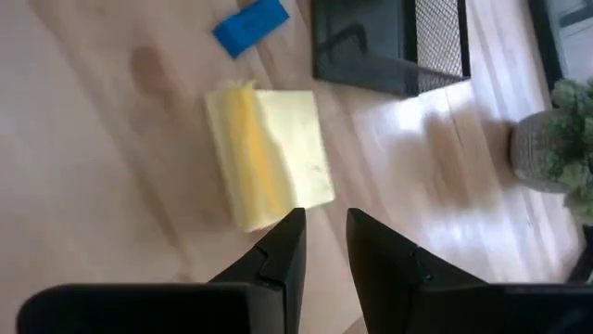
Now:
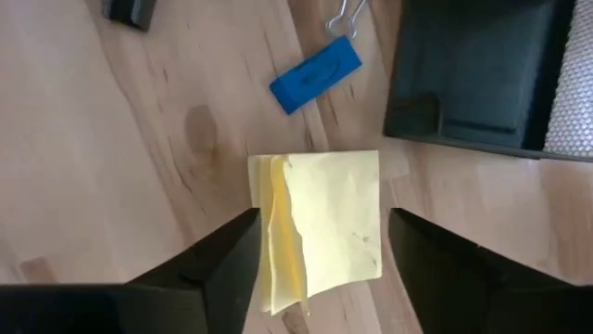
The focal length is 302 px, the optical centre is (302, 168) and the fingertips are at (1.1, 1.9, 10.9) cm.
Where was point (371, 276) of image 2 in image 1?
[326, 199]
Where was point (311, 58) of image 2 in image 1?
[248, 8]
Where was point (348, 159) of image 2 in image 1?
[291, 96]
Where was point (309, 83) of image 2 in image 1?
[249, 30]
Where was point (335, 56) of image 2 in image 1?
[267, 8]
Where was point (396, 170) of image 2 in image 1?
[326, 109]
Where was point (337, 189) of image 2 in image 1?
[287, 122]
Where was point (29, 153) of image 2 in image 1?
out of view
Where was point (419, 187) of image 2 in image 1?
[345, 123]
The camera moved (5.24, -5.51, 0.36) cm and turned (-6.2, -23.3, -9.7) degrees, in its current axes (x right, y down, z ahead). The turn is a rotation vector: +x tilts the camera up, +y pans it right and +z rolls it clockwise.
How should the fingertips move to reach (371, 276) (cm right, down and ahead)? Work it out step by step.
Match in image 1: (326, 199)
Lens distortion: small
Without the rotation = (326, 199) rotated by (6.2, 23.3, 9.7) degrees = (457, 183)
Disparity in y = 183 − 276 = -93 px
Pixels from centre = 183 − 168 = 15 px
Depth = (focal length × move down − pixels from centre × move ahead) ÷ disparity = (302 × (-5.51) − 15 × 0.36) ÷ (-93) = (-1664.02 − 5.4) ÷ (-93) = -1669.42 ÷ (-93) = 18.0 cm
Right of the camera = (x − centre x) × depth ÷ focal length = (371 − 302) × 18.0 ÷ 302 = 4.1 cm
Down from the camera = (y − centre y) × depth ÷ focal length = (276 − 168) × 18.0 ÷ 302 = 6.4 cm
From the fingertips = (right, down, depth) − fingertips = (4.1, 6.4, 18.0) − (1.1, 1.9, 10.9) = (3.0, 4.5, 7.1) cm
Between the fingers? no
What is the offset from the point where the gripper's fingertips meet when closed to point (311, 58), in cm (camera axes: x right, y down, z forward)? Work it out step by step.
Match in image 1: (248, 8)
Lens distortion: small
Without the rotation = (248, 8) rotated by (6.2, 23.3, 9.7) degrees = (407, -39)
Disparity in y = -39 − 58 = -97 px
Pixels from centre = -39 − 168 = -207 px
Depth = (focal length × move down − pixels from centre × move ahead) ÷ disparity = (302 × (-5.51) − (-207) × 0.36) ÷ (-97) = (-1664.02 − (-74.52)) ÷ (-97) = -1589.5 ÷ (-97) = 16.4 cm
Right of the camera = (x − centre x) × depth ÷ focal length = (311 − 302) × 16.4 ÷ 302 = 0.5 cm
Down from the camera = (y − centre y) × depth ÷ focal length = (58 − 168) × 16.4 ÷ 302 = -6.0 cm
From the fingertips = (right, down, depth) − fingertips = (0.5, -6.0, 16.4) − (1.1, 1.9, 10.9) = (-0.6, -7.9, 5.5) cm
Between the fingers? no
